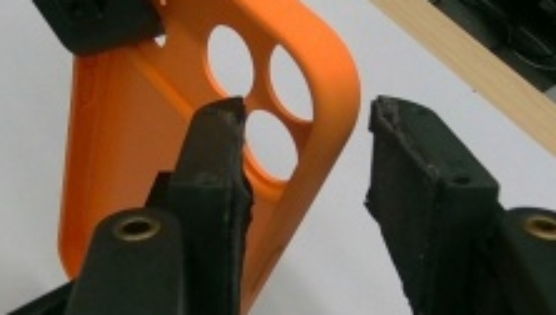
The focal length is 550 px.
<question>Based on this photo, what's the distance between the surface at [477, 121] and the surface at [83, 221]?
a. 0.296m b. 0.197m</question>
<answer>a. 0.296m</answer>
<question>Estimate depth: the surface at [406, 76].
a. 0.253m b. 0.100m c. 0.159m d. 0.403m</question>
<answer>d. 0.403m</answer>
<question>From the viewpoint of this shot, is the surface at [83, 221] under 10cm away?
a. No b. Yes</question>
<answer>a. No</answer>
